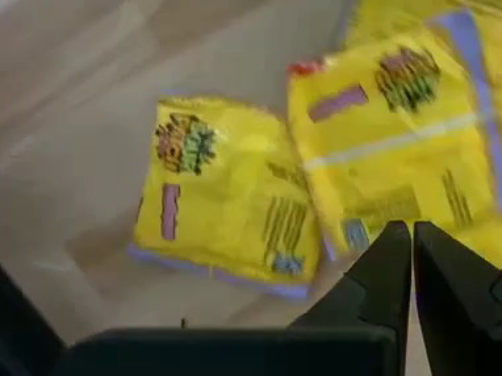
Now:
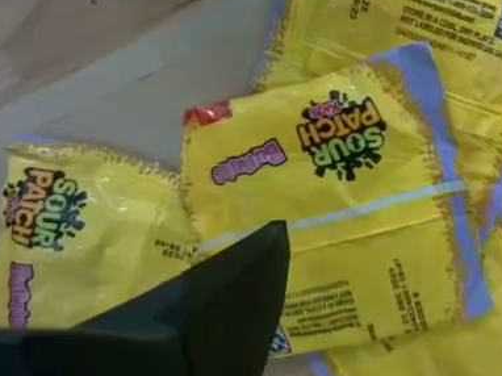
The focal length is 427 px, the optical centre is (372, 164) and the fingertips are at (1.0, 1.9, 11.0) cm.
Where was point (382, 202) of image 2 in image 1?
[437, 127]
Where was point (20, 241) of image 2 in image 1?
[170, 167]
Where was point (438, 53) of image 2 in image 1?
[477, 17]
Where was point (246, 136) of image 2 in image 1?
[336, 82]
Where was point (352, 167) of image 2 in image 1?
[415, 103]
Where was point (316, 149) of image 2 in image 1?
[388, 90]
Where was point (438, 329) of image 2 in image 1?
[479, 221]
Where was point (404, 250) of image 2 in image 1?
[453, 162]
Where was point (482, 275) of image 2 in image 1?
out of view
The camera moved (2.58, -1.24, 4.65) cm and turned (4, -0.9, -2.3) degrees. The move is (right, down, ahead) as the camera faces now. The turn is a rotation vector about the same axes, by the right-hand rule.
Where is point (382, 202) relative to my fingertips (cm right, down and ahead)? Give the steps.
Same point in image 1: (437, 127)
Lens distortion: small
Without the rotation = (437, 127) rotated by (-4, 0.9, 2.3) degrees = (444, 160)
Parallax in x = 444 − 382 = 62 px
Pixels from centre = 444 − 372 = 72 px
Depth = (focal length × move right − pixels from centre × move ahead) / parallax = (427 × 2.58 − 72 × 4.65) / 62 = (1101.66 − 334.8) / 62 = 766.86 / 62 = 12.4 cm
Right of the camera = (x − centre x) × depth / focal length = (382 − 372) × 12.4 / 427 = 0.3 cm
Down from the camera = (y − centre y) × depth / focal length = (202 − 164) × 12.4 / 427 = 1.1 cm
From the fingertips = (right, down, depth) − fingertips = (0.3, 1.1, 12.4) − (1.0, 1.9, 11.0) = (-0.7, -0.8, 1.4) cm
If I closed now, would that point be between the fingertips? no
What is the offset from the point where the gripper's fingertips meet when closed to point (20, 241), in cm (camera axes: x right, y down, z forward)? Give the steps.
Same point in image 1: (170, 167)
Lens distortion: small
Without the rotation = (170, 167) rotated by (-4, 0.9, 2.3) degrees = (177, 189)
Parallax in x = 177 − 20 = 157 px
Pixels from centre = 177 − 372 = -195 px
Depth = (focal length × move right − pixels from centre × move ahead) / parallax = (427 × 2.58 − (-195) × 4.65) / 157 = (1101.66 − (-906.75)) / 157 = 2008.41 / 157 = 12.8 cm
Right of the camera = (x − centre x) × depth / focal length = (20 − 372) × 12.8 / 427 = -10.6 cm
Down from the camera = (y − centre y) × depth / focal length = (241 − 164) × 12.8 / 427 = 2.3 cm
From the fingertips = (right, down, depth) − fingertips = (-10.6, 2.3, 12.8) − (1.0, 1.9, 11.0) = (-11.6, 0.4, 1.8) cm
If I closed now, would that point be between the fingertips? no
